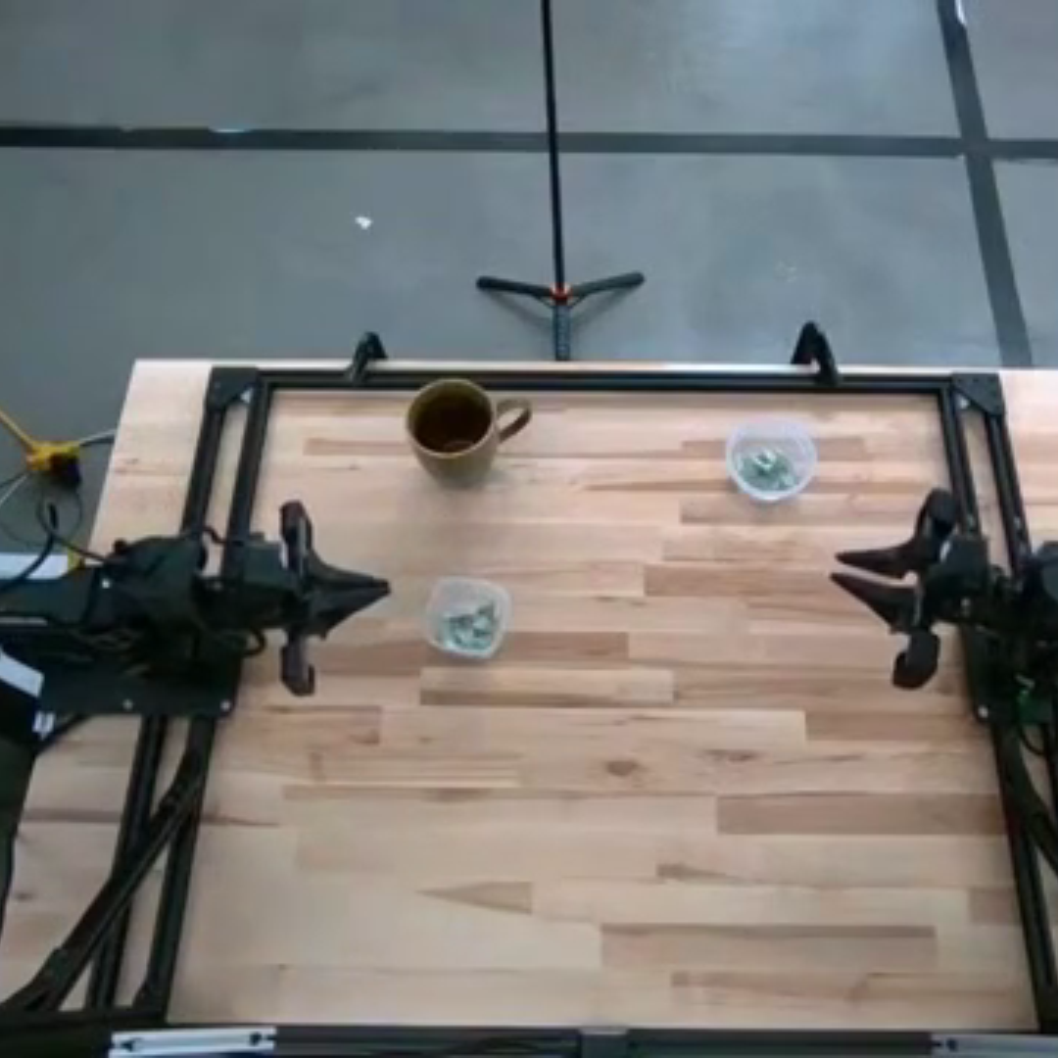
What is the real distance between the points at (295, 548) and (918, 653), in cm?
58.6
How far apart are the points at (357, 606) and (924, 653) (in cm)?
51.7
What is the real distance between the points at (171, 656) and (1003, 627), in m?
0.79
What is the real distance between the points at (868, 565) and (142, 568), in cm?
65.2
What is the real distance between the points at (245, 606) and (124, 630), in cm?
10.2
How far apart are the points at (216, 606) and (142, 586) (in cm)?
8.5
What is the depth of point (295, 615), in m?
0.86
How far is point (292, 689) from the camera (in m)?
0.84
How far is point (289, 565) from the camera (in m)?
0.90
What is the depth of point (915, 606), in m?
0.86
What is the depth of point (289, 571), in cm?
89.4
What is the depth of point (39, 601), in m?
0.85
